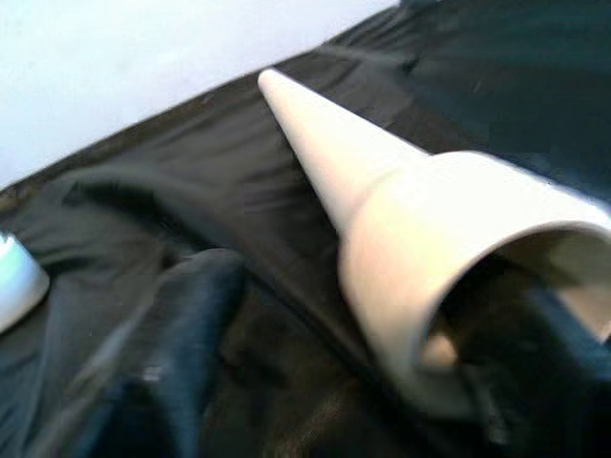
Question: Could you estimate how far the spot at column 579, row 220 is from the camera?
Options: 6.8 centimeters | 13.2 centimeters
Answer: 6.8 centimeters

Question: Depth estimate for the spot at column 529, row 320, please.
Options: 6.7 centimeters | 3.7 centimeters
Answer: 6.7 centimeters

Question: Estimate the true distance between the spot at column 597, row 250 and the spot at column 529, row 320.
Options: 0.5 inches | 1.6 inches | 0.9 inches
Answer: 0.9 inches

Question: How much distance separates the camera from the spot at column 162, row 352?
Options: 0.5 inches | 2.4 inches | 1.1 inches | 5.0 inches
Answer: 2.4 inches

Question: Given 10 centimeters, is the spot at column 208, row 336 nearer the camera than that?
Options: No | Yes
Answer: Yes

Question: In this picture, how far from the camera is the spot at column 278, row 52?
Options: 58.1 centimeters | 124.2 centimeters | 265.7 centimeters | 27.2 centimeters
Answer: 58.1 centimeters

